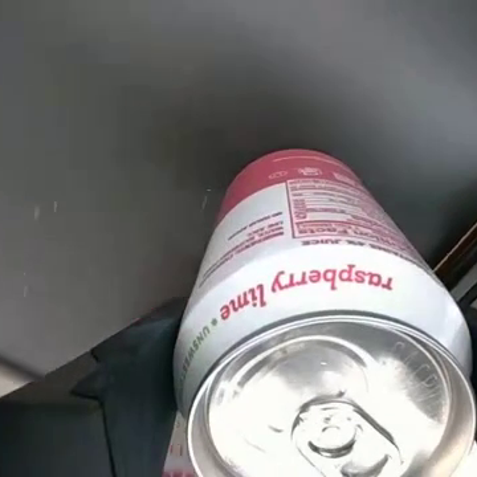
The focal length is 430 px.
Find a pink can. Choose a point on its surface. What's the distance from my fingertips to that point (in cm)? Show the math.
Where the fingertips would meet: at (321, 314), depth ~ 10.9 cm
Pink can: at (310, 317), depth ~ 7.7 cm
Ahead = object depth - fingertip depth = 7.7 - 10.9 = -3.2 cm
Right of the fingertips ~ -0.5 cm
Down from the fingertips ~ -0.5 cm
Distance = sqrt(ahead**2 + right**2 + down**2) = sqrt((-3.2)**2 + (-0.5)**2 + (-0.5)**2) = 3.3 cm
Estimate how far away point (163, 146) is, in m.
0.184
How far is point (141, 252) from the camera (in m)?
0.202
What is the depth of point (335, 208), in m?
0.105
